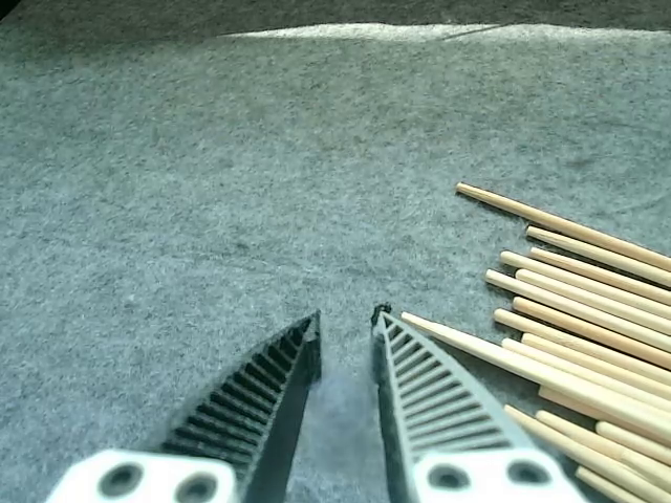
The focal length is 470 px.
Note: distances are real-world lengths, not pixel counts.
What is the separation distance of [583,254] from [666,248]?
3.5cm

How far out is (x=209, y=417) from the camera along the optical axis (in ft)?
0.306

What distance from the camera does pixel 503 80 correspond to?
285mm

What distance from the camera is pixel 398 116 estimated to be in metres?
0.280

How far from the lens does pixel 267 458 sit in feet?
0.295

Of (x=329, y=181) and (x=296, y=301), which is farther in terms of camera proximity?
(x=329, y=181)

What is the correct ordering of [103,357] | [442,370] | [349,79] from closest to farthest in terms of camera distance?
[442,370] → [103,357] → [349,79]

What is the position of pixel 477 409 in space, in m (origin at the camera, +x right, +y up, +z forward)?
(0.027, -0.030, 0.092)

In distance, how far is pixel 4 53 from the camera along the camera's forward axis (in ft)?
1.342

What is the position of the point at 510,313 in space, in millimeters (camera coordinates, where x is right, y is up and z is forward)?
(71, -25, 193)

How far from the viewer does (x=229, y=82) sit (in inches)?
13.00

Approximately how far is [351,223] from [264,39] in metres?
0.196

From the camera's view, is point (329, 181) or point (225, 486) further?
point (329, 181)

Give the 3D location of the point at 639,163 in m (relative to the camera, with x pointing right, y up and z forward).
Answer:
(0.148, 0.043, 0.232)

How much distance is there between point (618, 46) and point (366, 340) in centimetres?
24.1

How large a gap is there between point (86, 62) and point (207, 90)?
0.126 meters

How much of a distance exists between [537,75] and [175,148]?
0.224 meters

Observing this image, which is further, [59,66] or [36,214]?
[59,66]

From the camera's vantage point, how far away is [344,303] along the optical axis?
213 mm

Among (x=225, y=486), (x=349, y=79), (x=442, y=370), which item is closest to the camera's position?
(x=225, y=486)

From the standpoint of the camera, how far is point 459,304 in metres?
0.203

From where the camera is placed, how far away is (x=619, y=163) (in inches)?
9.21

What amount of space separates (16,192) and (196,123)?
11.8cm
